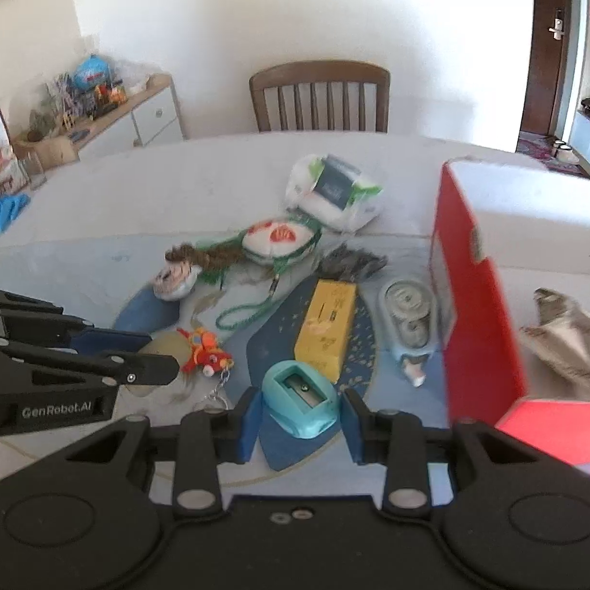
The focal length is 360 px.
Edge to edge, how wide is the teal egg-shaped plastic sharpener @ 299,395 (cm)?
Around 3.4 centimetres across.
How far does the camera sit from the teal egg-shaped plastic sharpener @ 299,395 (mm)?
The teal egg-shaped plastic sharpener @ 299,395 sits about 142 millimetres away.
